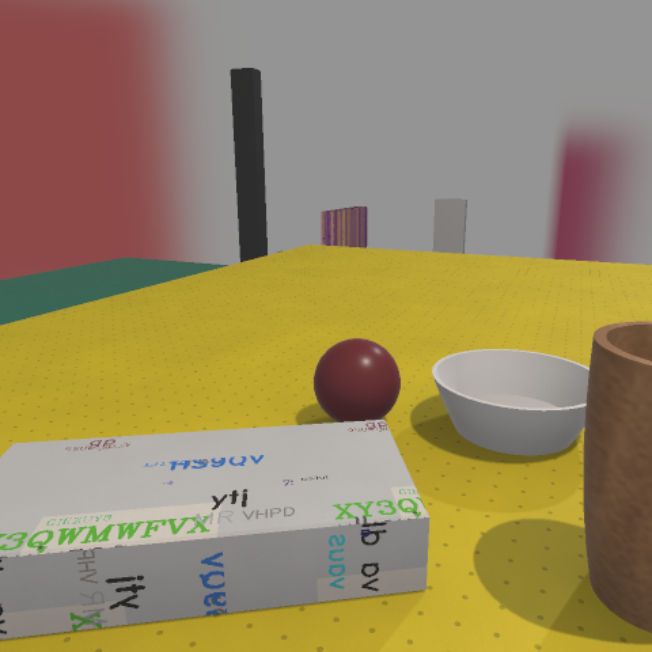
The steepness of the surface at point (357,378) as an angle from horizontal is 64 degrees.
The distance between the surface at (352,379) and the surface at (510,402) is 3.6 in.
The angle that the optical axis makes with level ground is 16 degrees.
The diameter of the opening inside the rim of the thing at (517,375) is 3.0 in.
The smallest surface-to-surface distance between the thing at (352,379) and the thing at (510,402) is 0.6 in.
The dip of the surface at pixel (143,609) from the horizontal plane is 90 degrees.
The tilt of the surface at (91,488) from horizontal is 0 degrees.
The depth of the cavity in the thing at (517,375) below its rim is 0.9 in.
